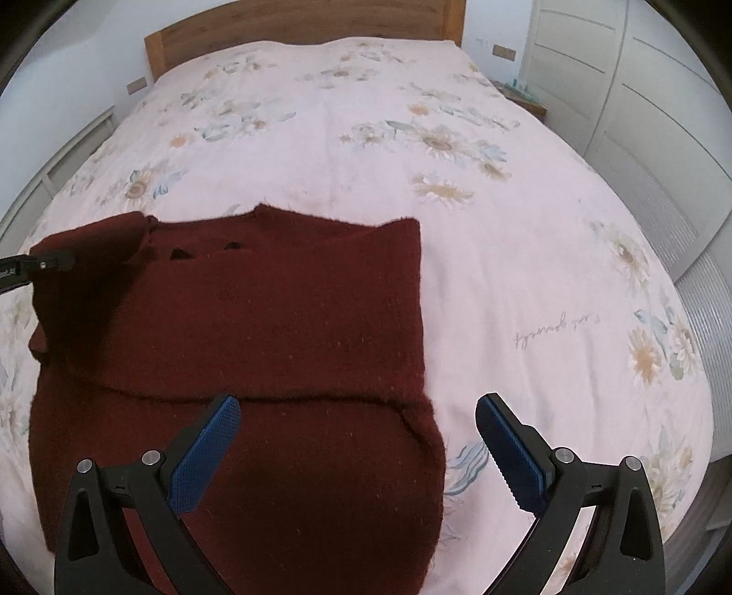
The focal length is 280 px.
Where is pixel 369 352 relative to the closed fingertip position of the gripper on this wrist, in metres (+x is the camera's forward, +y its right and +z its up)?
(0.077, 0.005, 0.007)

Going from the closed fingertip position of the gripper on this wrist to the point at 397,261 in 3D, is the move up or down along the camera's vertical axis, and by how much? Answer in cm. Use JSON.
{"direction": "up", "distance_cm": 7.9}

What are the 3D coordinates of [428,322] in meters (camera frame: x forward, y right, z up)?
(0.237, 0.058, -0.009)

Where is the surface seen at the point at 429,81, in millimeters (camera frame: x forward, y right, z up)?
(674, 225, 753)

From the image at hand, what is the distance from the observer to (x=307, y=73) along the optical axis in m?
0.709

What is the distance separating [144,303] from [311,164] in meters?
0.287

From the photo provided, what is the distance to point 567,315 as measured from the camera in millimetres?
241

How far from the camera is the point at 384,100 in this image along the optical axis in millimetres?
537

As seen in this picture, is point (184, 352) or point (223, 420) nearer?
point (223, 420)

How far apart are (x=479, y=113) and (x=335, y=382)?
2.350ft

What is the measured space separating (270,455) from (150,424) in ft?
0.380

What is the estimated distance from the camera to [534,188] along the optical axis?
0.352 metres

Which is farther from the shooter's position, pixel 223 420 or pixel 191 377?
pixel 191 377

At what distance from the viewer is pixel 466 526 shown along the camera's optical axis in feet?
0.501

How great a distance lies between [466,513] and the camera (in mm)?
158

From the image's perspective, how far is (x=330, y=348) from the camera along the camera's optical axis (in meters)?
0.209

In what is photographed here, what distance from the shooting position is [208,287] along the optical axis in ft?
0.778

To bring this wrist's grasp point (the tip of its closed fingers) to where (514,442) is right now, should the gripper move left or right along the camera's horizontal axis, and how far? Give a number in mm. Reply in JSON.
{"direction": "right", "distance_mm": 49}

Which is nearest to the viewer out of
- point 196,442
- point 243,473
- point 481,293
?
point 196,442

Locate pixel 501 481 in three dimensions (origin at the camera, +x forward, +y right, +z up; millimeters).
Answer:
(168, 107, -129)

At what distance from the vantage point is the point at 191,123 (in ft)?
1.744

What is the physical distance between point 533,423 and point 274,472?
0.676 feet

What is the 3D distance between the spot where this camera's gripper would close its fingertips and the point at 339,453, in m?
0.080

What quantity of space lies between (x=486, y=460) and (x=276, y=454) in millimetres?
155

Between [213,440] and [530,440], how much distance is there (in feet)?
0.354

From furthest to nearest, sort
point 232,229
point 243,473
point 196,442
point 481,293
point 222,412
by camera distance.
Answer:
point 232,229 > point 481,293 > point 243,473 > point 222,412 > point 196,442

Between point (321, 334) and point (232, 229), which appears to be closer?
point (321, 334)
